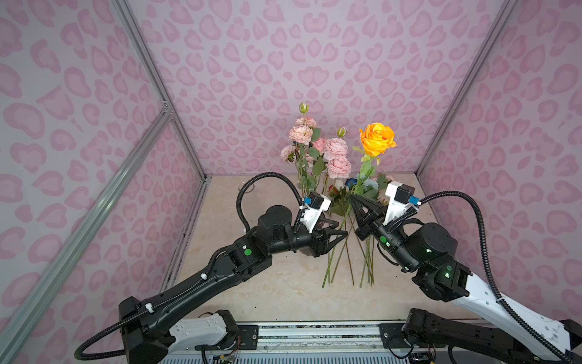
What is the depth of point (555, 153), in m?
0.622
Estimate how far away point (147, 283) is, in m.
0.838
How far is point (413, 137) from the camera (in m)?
1.098
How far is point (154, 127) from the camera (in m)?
0.853
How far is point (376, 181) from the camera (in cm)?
111.6
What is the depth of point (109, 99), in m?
0.683
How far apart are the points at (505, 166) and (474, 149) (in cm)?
15.6
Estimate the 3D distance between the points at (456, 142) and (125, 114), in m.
1.282
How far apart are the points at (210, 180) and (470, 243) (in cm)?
124.2
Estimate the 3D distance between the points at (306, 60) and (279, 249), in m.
0.711
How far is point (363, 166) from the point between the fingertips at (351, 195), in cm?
8.7
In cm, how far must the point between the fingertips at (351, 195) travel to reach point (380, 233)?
11.4
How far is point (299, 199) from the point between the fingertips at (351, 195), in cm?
13.5
